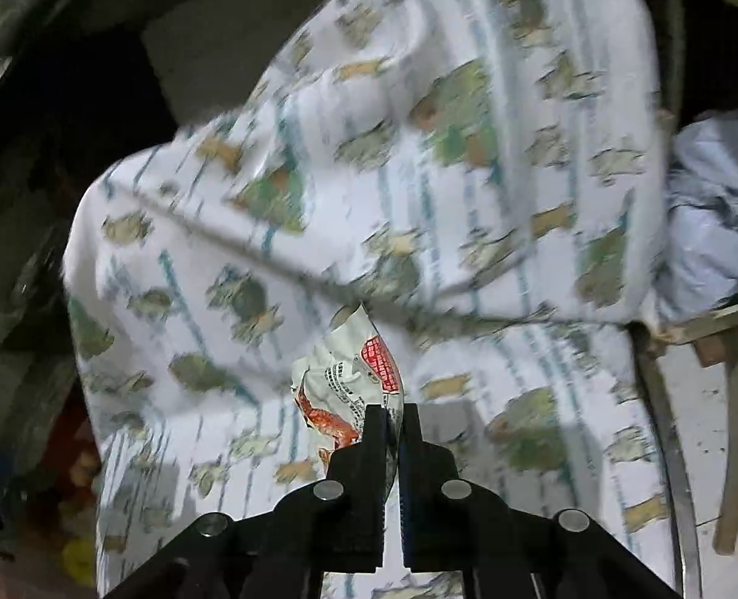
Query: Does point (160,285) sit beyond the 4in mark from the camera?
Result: Yes
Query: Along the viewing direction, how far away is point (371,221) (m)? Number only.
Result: 0.272
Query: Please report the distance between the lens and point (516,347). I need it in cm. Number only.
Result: 31.2
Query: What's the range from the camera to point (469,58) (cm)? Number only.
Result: 20.4
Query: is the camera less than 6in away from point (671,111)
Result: No
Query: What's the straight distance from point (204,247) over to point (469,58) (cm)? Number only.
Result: 22.7
